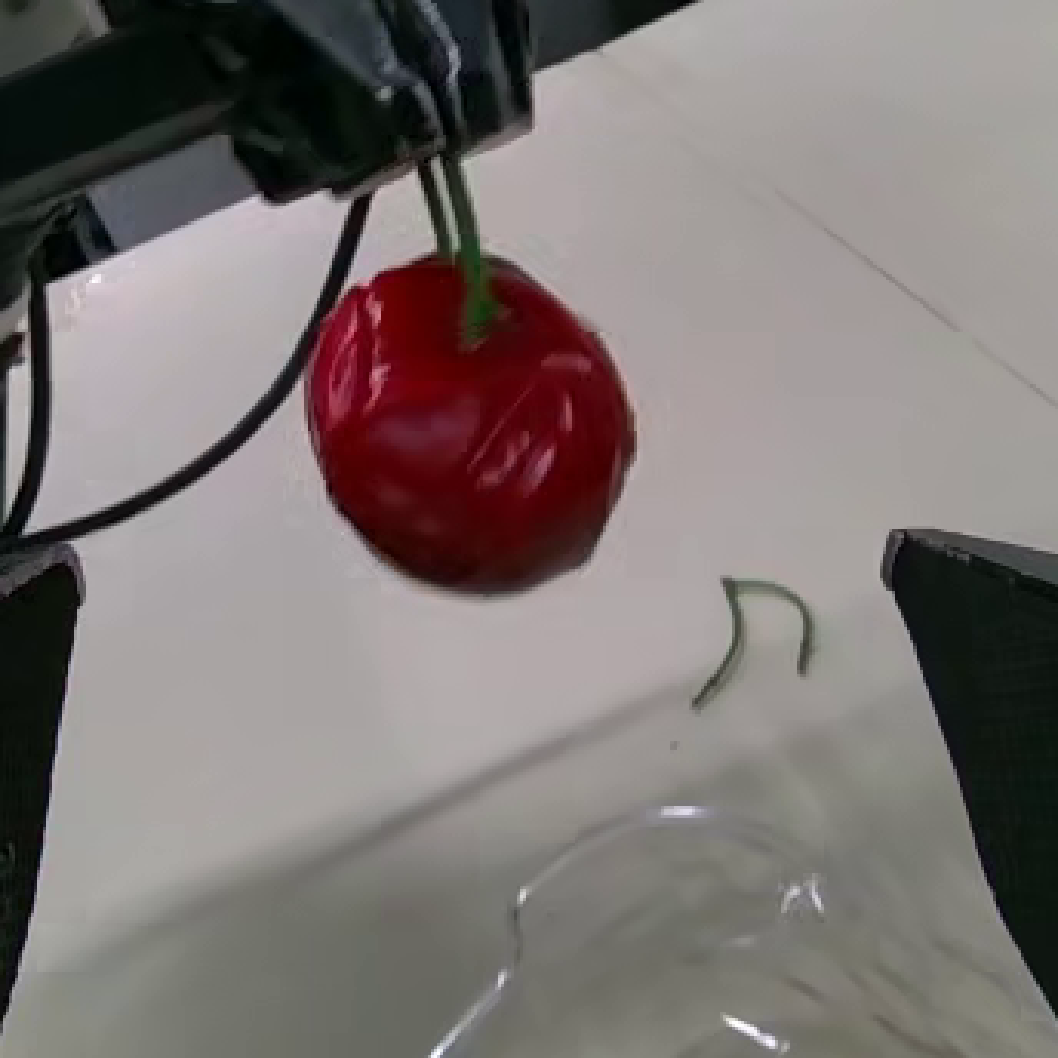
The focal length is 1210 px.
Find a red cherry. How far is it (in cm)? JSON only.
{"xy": [475, 462], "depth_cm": 10.0}
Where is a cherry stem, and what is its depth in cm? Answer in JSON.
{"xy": [481, 309], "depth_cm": 10.3}
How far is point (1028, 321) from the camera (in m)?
0.426
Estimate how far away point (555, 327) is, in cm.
10.4
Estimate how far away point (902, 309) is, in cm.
45.3
